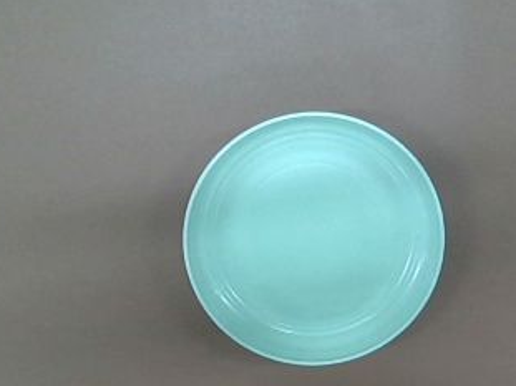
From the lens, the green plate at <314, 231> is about 0.507 meters away.
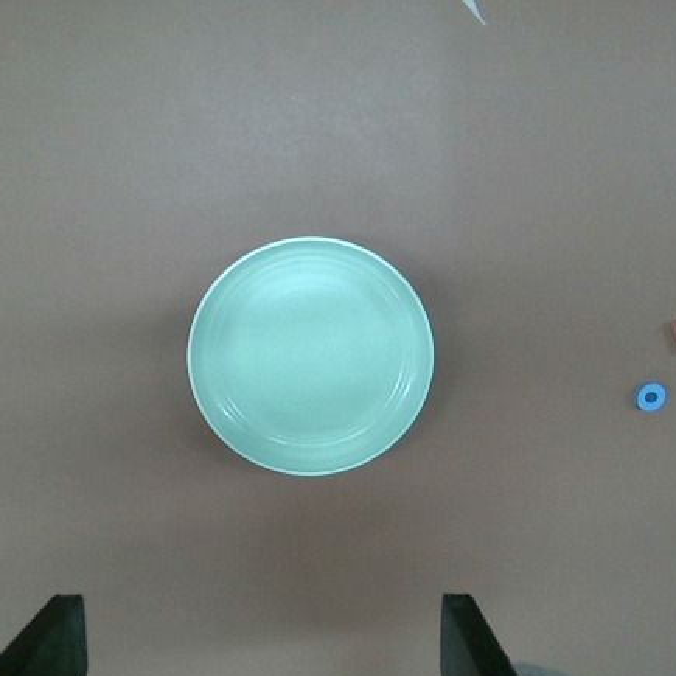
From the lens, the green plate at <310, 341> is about 0.503 meters away.
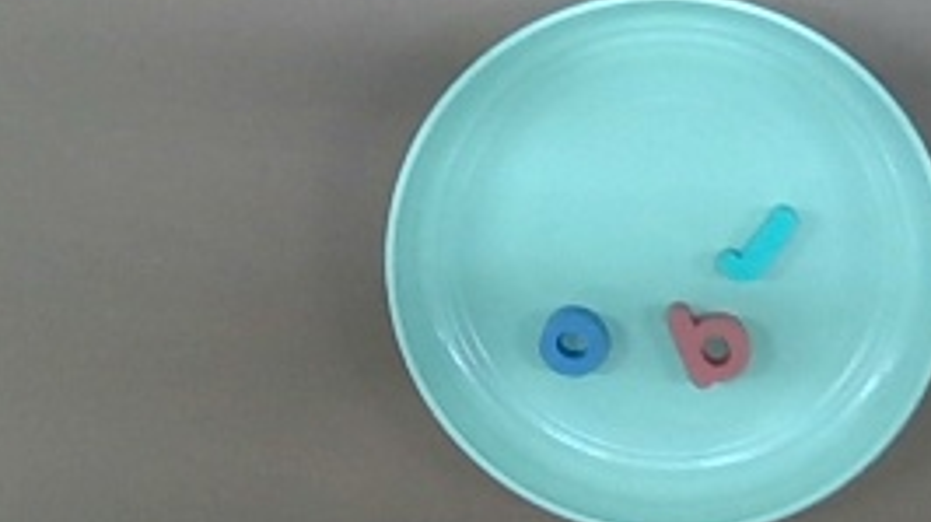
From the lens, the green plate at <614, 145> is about 0.488 meters away.
